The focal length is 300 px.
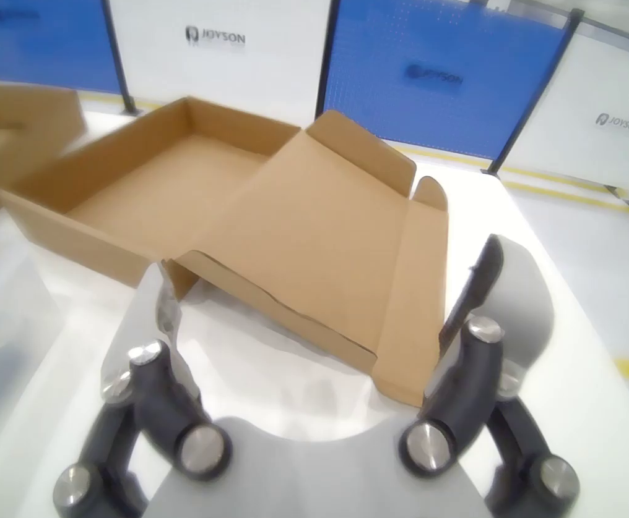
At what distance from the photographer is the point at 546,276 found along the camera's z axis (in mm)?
404

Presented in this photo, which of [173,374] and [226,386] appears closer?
[173,374]

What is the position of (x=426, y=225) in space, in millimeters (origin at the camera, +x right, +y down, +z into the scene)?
(164, -50, 436)

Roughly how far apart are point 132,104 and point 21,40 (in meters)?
0.887

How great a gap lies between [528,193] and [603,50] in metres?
1.083

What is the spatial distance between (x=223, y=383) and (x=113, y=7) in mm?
2649

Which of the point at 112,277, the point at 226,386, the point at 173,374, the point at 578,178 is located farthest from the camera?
the point at 578,178

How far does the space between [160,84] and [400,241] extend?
2.521 meters

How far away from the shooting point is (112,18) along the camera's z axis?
1852 mm

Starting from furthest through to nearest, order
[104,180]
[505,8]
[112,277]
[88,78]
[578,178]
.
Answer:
[578,178]
[88,78]
[505,8]
[104,180]
[112,277]

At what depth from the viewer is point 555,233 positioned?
6.682ft

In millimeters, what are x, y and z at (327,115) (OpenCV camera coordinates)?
(18, -226, 458)

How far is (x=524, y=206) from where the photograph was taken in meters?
2.216

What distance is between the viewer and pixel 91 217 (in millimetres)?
367

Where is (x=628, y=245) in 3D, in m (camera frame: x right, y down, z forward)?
(2.421, -0.096, 2.080)

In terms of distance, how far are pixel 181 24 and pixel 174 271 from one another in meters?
2.348

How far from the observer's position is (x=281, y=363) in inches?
10.92

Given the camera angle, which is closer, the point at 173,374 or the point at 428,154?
the point at 173,374

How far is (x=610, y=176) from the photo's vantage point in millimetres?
2435

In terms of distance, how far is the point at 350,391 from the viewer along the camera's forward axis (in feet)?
0.879

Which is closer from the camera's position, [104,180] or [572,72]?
[104,180]

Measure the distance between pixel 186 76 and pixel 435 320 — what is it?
8.195 ft

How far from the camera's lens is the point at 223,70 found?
2.051m
